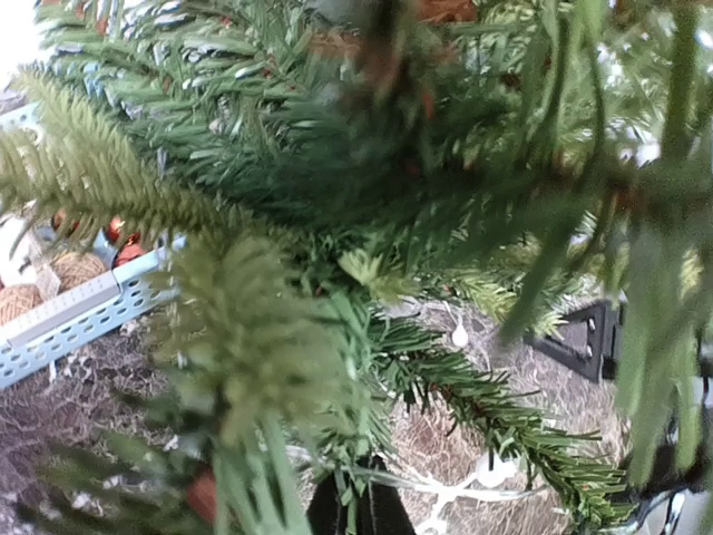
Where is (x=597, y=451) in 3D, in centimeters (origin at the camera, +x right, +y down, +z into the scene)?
(28.8, 21.0, 33.8)

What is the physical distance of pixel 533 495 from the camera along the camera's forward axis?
29.0 centimetres

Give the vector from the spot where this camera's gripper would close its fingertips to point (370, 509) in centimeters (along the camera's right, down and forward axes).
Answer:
(0.2, -0.5, -2.5)

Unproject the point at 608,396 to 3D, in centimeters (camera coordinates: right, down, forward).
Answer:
(33.5, 16.3, 39.1)

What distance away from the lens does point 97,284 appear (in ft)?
0.636

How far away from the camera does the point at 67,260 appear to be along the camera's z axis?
0.224 metres

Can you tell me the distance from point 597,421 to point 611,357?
7.54 inches

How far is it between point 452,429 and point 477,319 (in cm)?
12.7

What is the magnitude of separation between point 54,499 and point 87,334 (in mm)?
126

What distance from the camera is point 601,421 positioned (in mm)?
364

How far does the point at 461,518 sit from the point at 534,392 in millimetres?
160

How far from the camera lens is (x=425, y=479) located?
27.5cm

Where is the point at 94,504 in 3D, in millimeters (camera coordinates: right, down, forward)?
(-173, 161, 186)

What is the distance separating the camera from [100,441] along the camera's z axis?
0.212 m

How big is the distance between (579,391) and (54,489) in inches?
20.44

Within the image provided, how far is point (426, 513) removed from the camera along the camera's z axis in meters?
0.258

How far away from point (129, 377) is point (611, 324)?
364 mm

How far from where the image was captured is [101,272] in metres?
0.237

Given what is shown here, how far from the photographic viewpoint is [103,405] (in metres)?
0.227
